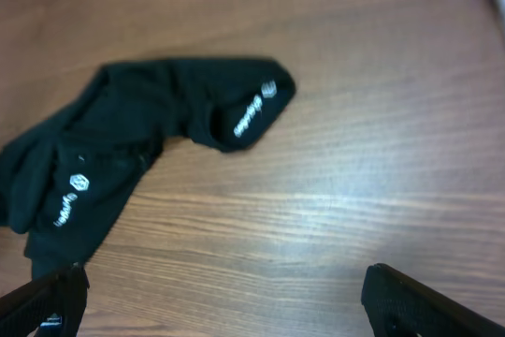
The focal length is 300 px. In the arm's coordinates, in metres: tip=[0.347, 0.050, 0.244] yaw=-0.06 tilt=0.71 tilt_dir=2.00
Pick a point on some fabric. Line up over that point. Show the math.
Fabric: pixel (60, 181)
Spot straight below the gripper: (312, 240)
Error right in the image ≈ -0.328 m
Error up in the image ≈ 0.070 m
Image right, in the arm's axes = (cos(yaw), sin(yaw)) = (cos(-0.06), sin(-0.06)) = (0.998, -0.060)
Image up, in the arm's axes = (-sin(yaw), cos(yaw)) = (0.060, 0.998)
Move = error right × image right + error up × image up = -0.328 × (0.998, -0.060) + 0.070 × (0.060, 0.998) = (-0.323, 0.090) m
Target = tip + move = (0.347, 0.050) + (-0.323, 0.090) = (0.024, 0.140) m
Length of the move = √((-0.323)² + 0.090²) = 0.335 m
Lined up already (within 0.02 m)? 0.335 ≥ 0.02, so no
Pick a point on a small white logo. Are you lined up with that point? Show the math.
Small white logo: pixel (79, 181)
Spot straight below the gripper: (312, 240)
Error right in the image ≈ -0.298 m
Error up in the image ≈ 0.069 m
Image right, in the arm's axes = (cos(yaw), sin(yaw)) = (cos(-0.06), sin(-0.06)) = (0.998, -0.060)
Image up, in the arm's axes = (-sin(yaw), cos(yaw)) = (0.060, 0.998)
Move = error right × image right + error up × image up = -0.298 × (0.998, -0.060) + 0.069 × (0.060, 0.998) = (-0.293, 0.087) m
Target = tip + move = (0.347, 0.050) + (-0.293, 0.087) = (0.054, 0.137) m
Length of the move = √((-0.293)² + 0.087²) = 0.306 m
Lined up (within 0.02 m)? 0.306 ≥ 0.02, so no
